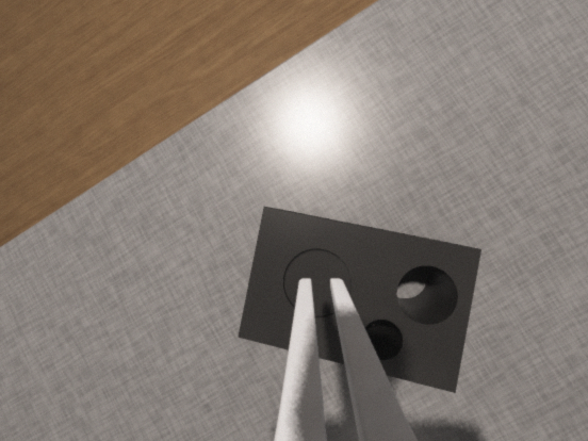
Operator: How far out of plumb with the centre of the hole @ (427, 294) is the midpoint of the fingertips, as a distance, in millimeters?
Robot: 60
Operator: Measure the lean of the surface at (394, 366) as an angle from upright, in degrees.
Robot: 90
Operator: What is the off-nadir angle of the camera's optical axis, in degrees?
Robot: 8
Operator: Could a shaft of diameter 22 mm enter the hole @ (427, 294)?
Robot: Yes.
